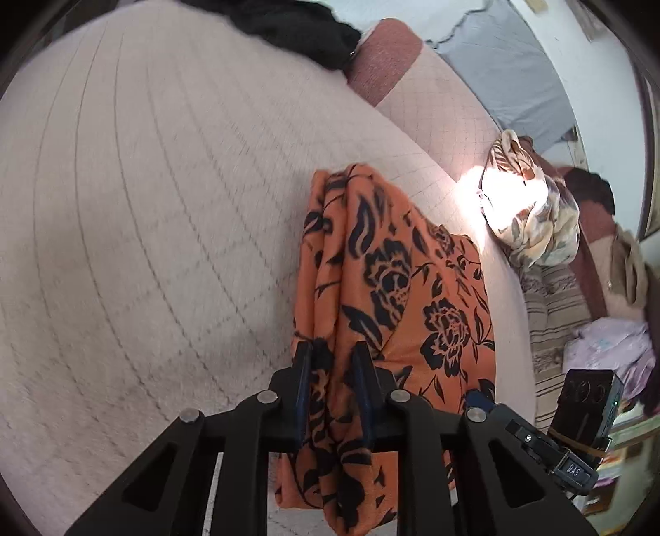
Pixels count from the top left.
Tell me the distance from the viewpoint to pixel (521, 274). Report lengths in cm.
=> ~72.3 centimeters
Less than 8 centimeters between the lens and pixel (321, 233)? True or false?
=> false
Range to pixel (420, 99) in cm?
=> ~44.3 centimeters
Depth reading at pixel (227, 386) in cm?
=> ~12.6 centimeters
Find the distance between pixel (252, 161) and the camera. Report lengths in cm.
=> ~19.2 centimeters
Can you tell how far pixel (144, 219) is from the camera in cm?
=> ~12.5 centimeters
